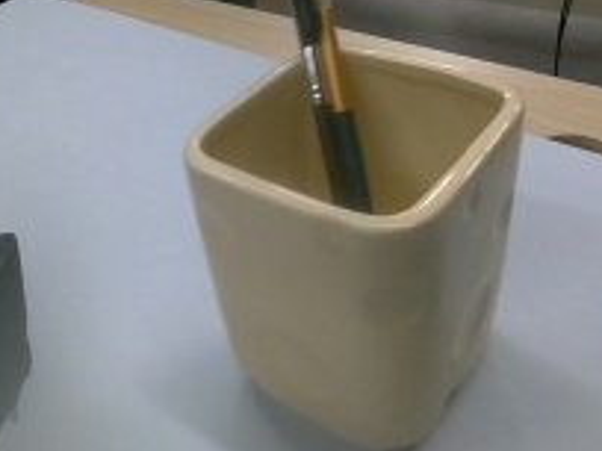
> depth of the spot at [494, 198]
Close to 0.187 metres.
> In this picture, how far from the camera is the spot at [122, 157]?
Its depth is about 0.384 metres.
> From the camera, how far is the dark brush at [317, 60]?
That's 0.219 metres.
